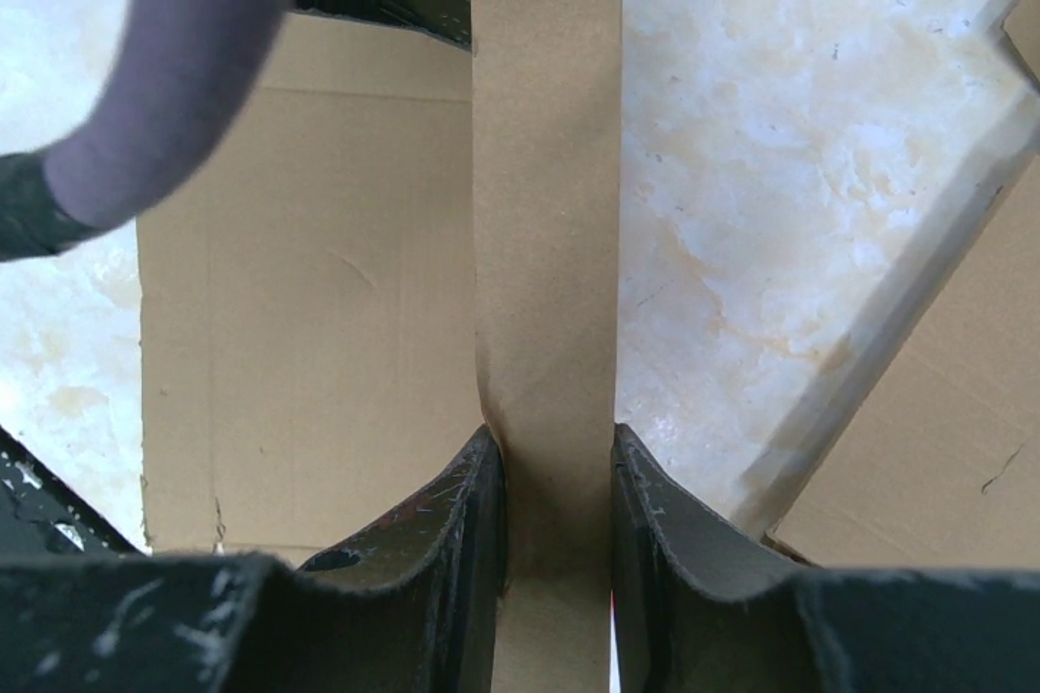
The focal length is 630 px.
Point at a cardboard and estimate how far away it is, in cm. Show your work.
Pixel: (546, 68)
Opposite edges: (477, 346), (614, 346)
Span in the image = 614 - 477 = 137 px
Actual span: about 2.7 cm
Depth = focal length * actual span / span in the image = 630 * 2.7 / 137 = 12.4 cm
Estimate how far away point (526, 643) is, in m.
0.131
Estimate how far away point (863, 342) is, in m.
0.271
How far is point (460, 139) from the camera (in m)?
0.250
